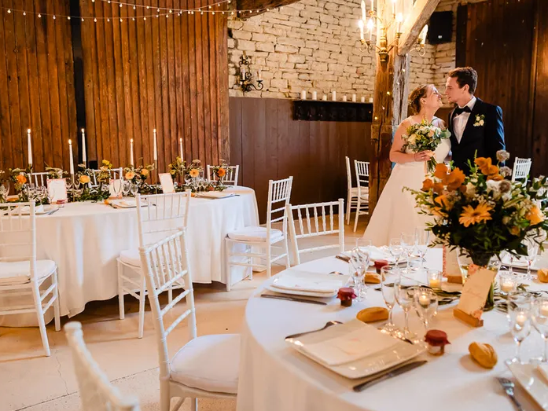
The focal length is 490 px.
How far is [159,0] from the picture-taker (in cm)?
618

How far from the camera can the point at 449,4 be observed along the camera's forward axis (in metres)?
8.64

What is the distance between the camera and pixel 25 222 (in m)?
3.42

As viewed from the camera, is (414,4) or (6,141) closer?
(414,4)

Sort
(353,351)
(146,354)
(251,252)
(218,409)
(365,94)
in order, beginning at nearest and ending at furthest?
1. (353,351)
2. (218,409)
3. (146,354)
4. (251,252)
5. (365,94)

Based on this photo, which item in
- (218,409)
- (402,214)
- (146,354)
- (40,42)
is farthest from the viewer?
(40,42)

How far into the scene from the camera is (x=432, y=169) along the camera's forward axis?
10.4 ft

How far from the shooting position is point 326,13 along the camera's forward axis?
25.0ft

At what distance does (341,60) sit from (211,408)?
6.51m

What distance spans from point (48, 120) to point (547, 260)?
5.28 meters

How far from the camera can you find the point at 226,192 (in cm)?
470

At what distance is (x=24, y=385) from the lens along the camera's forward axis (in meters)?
2.70

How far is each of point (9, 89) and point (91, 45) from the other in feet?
3.54

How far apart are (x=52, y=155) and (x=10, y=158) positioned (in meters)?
0.44

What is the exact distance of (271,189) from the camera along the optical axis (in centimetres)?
433

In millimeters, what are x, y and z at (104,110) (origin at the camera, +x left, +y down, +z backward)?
(2071, -1160, -5929)

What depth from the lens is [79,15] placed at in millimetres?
5662

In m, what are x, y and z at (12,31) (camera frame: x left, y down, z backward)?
(2.84, -1.89, -5.27)

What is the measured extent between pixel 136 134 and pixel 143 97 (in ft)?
1.60

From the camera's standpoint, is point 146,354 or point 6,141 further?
point 6,141

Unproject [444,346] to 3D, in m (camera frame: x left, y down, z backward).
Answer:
(-0.46, 0.38, -1.33)

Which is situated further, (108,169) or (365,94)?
(365,94)

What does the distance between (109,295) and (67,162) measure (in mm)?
2633
